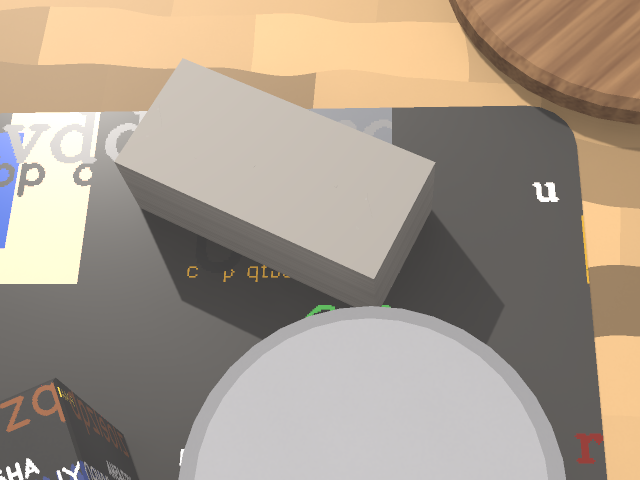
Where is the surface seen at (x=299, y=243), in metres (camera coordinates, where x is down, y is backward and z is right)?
(0.001, -0.284, -0.006)

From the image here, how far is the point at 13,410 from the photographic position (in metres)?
0.23

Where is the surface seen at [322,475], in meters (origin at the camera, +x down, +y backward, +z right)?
(0.044, -0.180, 0.000)

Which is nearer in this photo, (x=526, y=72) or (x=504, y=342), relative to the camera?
(x=504, y=342)

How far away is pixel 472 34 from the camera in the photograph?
0.34 meters

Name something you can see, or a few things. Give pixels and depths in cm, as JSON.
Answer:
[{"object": "block", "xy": [279, 184], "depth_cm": 29.2}]

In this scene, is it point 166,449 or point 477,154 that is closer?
point 166,449

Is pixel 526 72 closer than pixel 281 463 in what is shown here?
No

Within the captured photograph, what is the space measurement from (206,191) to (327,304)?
0.05 meters

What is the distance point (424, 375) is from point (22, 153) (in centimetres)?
20.8

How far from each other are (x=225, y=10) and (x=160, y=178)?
9.4cm

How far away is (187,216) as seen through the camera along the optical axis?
312 millimetres

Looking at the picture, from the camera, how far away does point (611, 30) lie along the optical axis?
329 millimetres

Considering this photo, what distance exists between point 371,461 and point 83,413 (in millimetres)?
102

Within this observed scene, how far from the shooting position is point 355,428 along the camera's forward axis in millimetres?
183

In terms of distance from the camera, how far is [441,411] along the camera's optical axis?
18.4cm

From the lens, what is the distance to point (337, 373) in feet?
0.62

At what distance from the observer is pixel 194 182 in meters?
0.29
